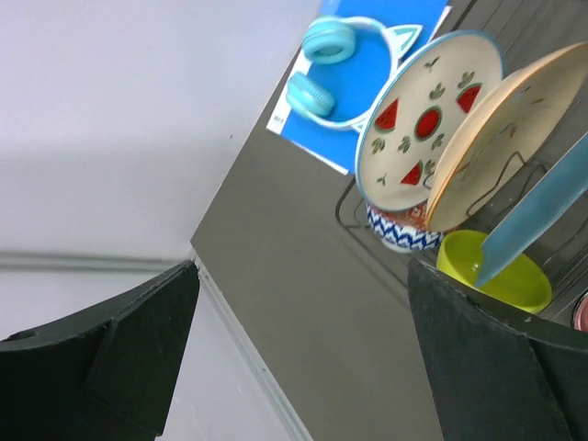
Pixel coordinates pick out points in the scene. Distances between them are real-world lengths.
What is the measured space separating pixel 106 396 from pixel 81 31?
0.578 m

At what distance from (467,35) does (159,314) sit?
1.181ft

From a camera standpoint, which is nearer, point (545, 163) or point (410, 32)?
point (545, 163)

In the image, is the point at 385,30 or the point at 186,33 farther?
the point at 186,33

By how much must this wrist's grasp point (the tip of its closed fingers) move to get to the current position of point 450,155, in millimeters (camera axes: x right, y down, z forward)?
(122, -72, 140)

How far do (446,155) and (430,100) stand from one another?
0.108m

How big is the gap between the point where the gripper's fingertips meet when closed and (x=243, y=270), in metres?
0.592

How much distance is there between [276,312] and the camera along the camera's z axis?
0.653m

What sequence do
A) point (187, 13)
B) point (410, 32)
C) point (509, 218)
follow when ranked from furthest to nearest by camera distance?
point (187, 13) > point (410, 32) > point (509, 218)

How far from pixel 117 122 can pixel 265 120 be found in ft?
0.912

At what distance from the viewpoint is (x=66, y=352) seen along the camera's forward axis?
68 mm

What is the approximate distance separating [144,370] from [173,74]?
60.5 cm

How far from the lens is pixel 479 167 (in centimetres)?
37.1

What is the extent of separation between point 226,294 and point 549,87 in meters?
0.631

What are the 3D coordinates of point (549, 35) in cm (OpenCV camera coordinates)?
(30.5, -22.5, 43.1)

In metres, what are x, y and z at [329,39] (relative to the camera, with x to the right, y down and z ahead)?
(0.048, -0.286, 0.563)

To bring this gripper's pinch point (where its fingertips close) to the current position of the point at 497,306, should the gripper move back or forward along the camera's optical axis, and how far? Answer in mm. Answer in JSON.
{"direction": "back", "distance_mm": 56}

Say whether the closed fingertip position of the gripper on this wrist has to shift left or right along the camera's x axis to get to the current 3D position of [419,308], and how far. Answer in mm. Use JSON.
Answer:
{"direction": "right", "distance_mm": 44}

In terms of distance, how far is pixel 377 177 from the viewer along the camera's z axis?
0.403m

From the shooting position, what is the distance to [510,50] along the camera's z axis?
45.6cm

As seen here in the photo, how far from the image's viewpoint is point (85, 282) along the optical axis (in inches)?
26.89

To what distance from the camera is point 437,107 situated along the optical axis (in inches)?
15.31

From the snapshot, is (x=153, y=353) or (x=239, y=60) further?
(x=239, y=60)

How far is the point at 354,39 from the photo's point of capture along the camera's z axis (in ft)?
1.888

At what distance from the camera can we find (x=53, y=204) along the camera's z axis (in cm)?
62.0

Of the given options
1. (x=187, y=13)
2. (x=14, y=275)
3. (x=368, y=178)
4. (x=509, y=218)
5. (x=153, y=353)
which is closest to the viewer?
(x=153, y=353)

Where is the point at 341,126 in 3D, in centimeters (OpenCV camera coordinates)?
(6.7, -15.0, 56.8)
